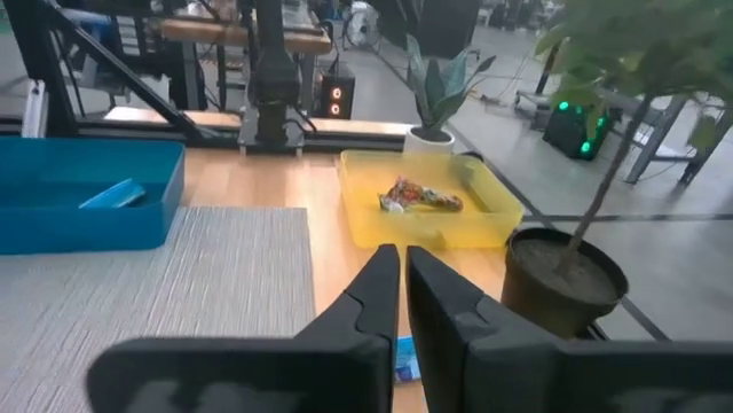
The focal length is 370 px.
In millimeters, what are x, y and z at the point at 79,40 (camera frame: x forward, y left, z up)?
(579, 454, 261)

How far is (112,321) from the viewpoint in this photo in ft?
1.200

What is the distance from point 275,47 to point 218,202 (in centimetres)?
29.2

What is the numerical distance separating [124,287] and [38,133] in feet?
1.172

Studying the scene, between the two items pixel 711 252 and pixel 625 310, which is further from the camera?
pixel 711 252

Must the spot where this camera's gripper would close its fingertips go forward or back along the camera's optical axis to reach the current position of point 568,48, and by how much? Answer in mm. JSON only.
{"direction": "forward", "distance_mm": 180}

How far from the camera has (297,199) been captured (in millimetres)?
601

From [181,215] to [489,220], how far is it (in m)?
0.442

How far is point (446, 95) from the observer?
0.649 meters

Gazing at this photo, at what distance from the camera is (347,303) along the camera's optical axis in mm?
69

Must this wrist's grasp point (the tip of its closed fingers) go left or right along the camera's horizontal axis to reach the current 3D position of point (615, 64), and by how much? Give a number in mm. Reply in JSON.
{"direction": "right", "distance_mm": 181}

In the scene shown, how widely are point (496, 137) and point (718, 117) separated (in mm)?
3458

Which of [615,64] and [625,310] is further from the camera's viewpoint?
[625,310]

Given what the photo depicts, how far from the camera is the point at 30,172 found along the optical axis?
21.01 inches

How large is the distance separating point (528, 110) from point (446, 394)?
470.1 centimetres

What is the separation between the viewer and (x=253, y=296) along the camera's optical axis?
0.417 m

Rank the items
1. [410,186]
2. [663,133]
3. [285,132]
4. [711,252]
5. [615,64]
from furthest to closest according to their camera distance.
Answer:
[663,133] > [711,252] > [285,132] > [410,186] > [615,64]

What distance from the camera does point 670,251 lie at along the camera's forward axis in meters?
2.215

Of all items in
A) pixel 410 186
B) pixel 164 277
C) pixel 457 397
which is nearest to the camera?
pixel 457 397

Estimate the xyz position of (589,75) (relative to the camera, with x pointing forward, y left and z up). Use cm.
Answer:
(30.0, -18.5, 10.7)

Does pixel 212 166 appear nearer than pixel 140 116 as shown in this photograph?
Yes

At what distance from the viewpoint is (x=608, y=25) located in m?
0.251

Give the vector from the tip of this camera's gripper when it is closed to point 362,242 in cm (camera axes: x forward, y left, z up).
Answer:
(40.1, 1.4, -3.4)

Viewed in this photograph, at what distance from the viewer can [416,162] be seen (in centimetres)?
67.4

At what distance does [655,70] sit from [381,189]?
440 mm

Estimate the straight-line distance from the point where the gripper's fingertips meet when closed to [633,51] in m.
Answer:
0.271

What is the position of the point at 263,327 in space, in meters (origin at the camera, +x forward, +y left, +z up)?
(0.384, 0.106, -0.128)
